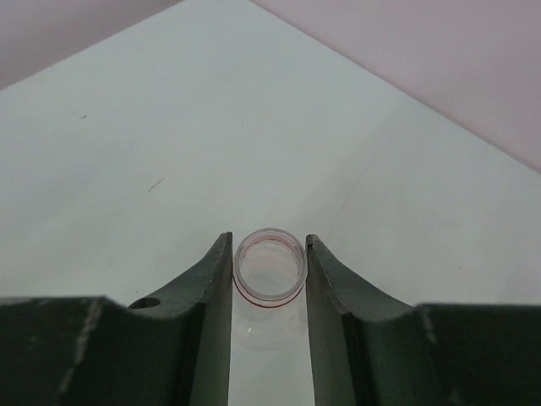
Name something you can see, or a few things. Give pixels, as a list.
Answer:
- red-labelled bottle (269, 269)

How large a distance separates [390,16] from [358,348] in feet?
1.743

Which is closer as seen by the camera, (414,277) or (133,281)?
(133,281)

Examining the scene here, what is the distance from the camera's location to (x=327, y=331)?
90 mm

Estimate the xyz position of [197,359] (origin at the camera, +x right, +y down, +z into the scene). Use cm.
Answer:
(-1.7, 3.3, 7.1)

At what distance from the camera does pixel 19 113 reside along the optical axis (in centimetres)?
40.3

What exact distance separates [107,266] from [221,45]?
383 mm

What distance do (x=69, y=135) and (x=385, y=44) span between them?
1.512 ft

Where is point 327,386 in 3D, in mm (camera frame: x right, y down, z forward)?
(15, 50, 90)

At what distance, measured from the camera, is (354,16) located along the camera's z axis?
1.647 feet

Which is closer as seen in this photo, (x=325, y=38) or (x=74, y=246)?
(x=74, y=246)

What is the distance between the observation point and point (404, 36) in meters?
0.479

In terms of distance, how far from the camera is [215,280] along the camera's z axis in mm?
93

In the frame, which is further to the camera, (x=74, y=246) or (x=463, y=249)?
(x=463, y=249)

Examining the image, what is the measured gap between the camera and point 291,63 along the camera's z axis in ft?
1.736

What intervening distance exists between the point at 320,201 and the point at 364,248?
0.250 feet

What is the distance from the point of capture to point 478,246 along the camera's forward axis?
41.2 cm

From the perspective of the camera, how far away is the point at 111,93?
44.2 cm
